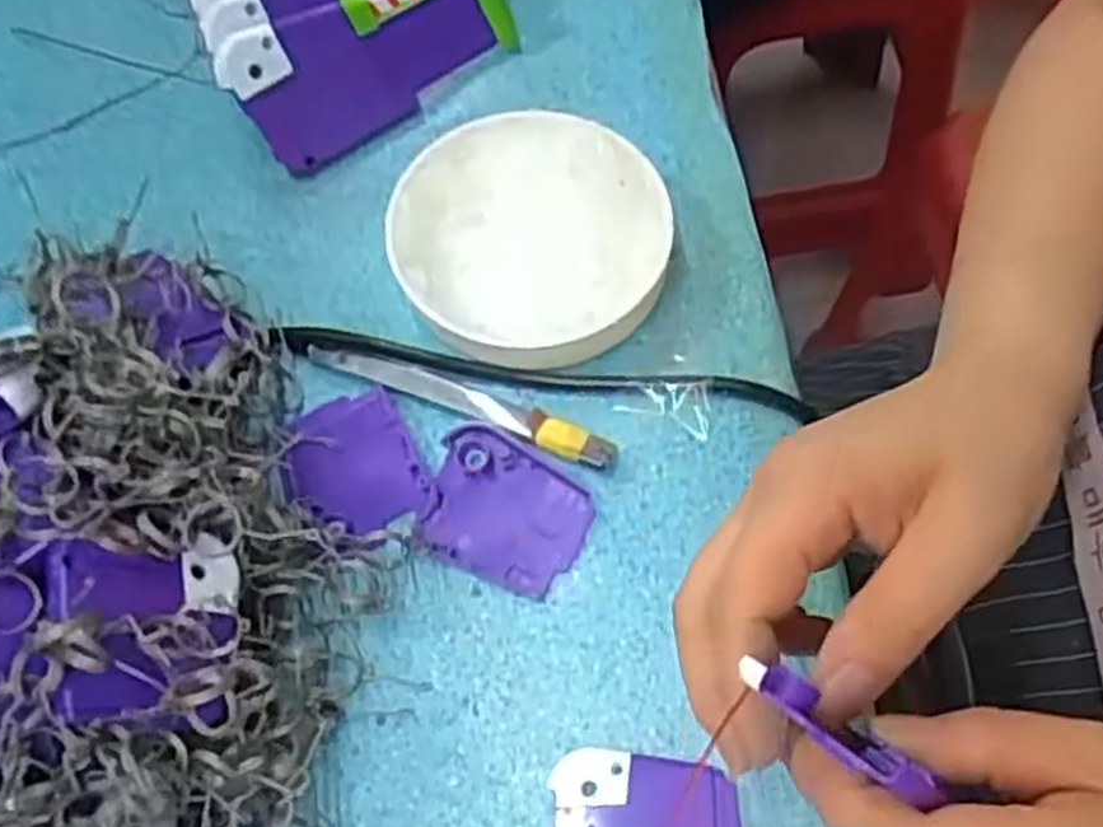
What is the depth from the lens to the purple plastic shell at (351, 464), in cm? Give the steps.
Edge pixels: (325, 403), (385, 532)
Physical span parallel to the image plane ≈ 5.3 cm
Span in the image = √((385 - 325)² + (532 - 403)²) = 142 px
Focal length ≈ 950 px
Distance = focal length · physical span / span in the image = 950 · 5.3 / 142 = 35.5 cm
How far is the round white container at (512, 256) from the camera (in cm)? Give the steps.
Edge pixels: (384, 236), (676, 236)
Physical span parallel to the image plane ≈ 11.5 cm
Span in the image = 676 - 384 = 292 px
Distance = focal length · physical span / span in the image = 950 · 11.5 / 292 = 37.4 cm
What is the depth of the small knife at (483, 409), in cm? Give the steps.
Edge pixels: (310, 350), (610, 469)
Physical span parallel to the image plane ≈ 12.3 cm
Span in the image = √((610 - 310)² + (469 - 350)²) = 323 px
Distance = focal length · physical span / span in the image = 950 · 12.3 / 323 = 36.2 cm
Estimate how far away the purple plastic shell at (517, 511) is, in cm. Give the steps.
Edge pixels: (432, 479), (581, 553)
Physical span parallel to the image plane ≈ 6.2 cm
Span in the image = √((581 - 432)² + (553 - 479)²) = 166 px
Distance = focal length · physical span / span in the image = 950 · 6.2 / 166 = 35.5 cm
